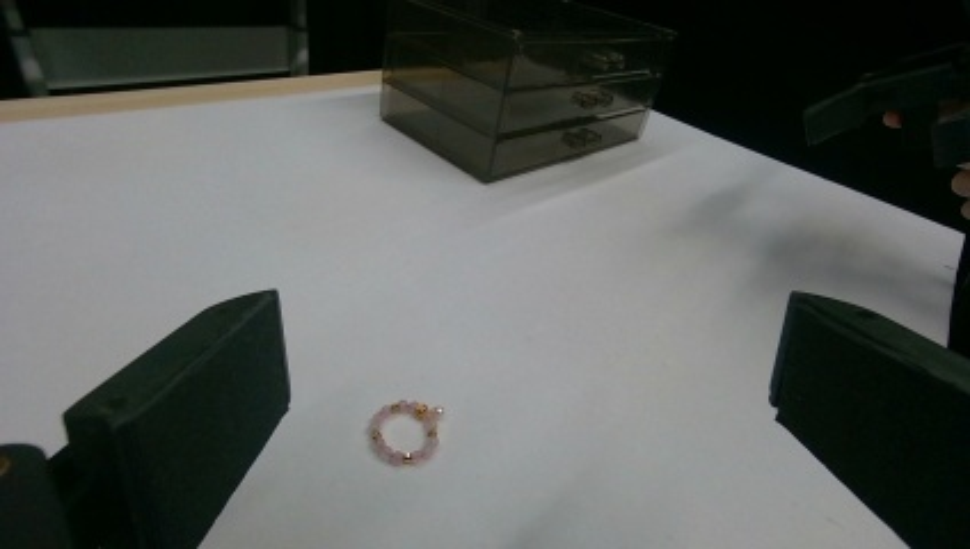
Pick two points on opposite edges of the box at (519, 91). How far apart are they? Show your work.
Physical size ≈ 25.1 cm
Edges: (383, 91), (655, 91)
Size in the image = 655 − 383 = 272 px
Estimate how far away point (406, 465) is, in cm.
18.3
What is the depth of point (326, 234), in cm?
28.5
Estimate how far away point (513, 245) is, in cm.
31.2
